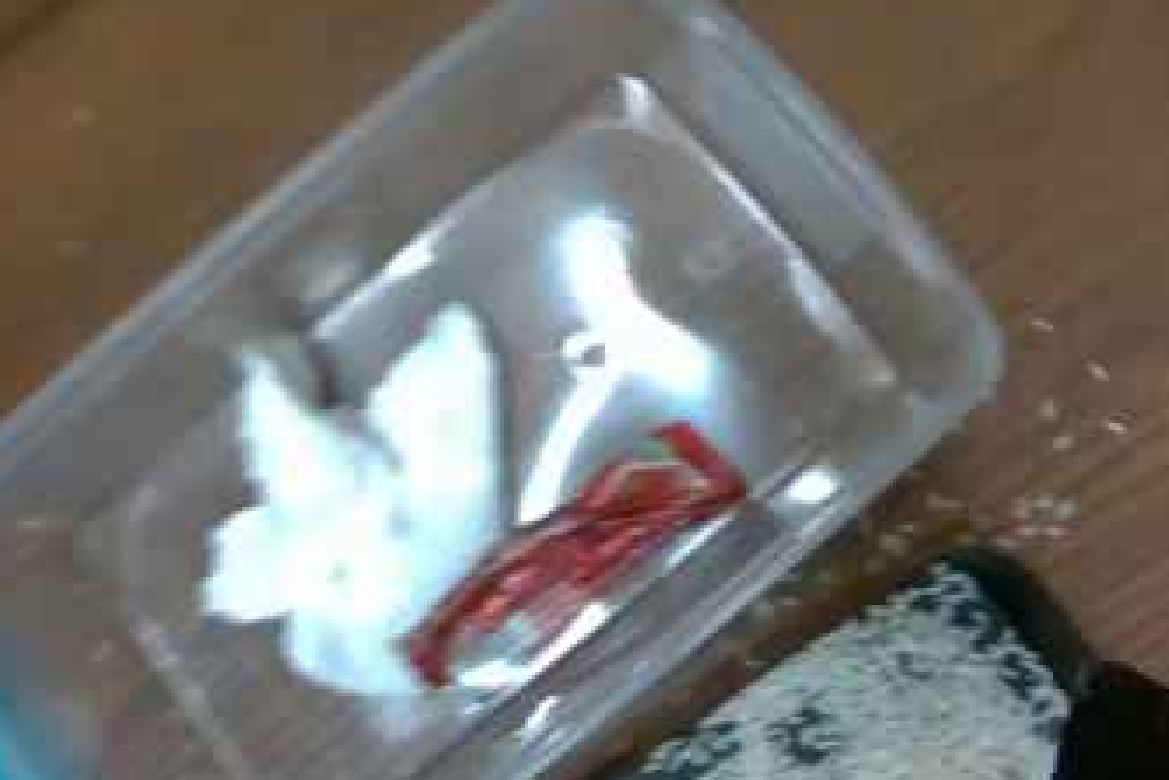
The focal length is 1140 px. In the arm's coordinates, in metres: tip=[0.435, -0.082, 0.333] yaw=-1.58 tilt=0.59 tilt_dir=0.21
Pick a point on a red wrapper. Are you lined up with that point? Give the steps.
Red wrapper: pixel (656, 491)
Where the gripper would land: (641, 533)
Offset right in the image ≈ 0.006 m
Offset up in the image ≈ 0.015 m
Image right, in the arm's axes = (cos(yaw), sin(yaw)) = (cos(-1.58), sin(-1.58)) = (-0.009, -1.000)
Image up, in the arm's axes = (-sin(yaw), cos(yaw)) = (1.000, -0.009)
Move = offset right × image right + offset up × image up = 0.006 × (-0.009, -1.000) + 0.015 × (1.000, -0.009) = (0.015, -0.006) m
New position = tip + move = (0.435, -0.082) + (0.015, -0.006) = (0.450, -0.088) m
Length of the move = √(0.015² + (-0.006)²) = 0.016 m
Lined up (within 0.02 m)? 0.016 < 0.02, so yes
